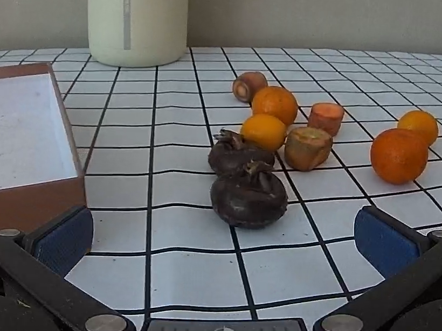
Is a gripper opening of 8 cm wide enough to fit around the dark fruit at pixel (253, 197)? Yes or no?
yes
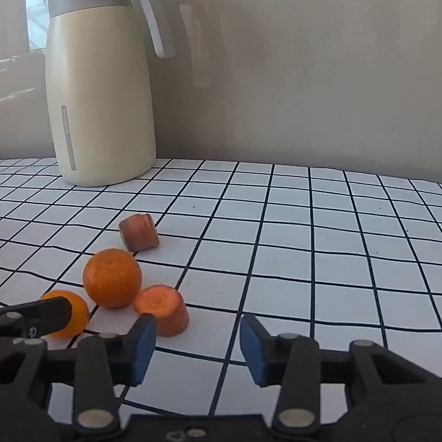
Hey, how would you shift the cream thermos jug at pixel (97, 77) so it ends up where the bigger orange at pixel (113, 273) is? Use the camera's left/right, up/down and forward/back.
5.8 cm right, 20.2 cm down, 12.7 cm back
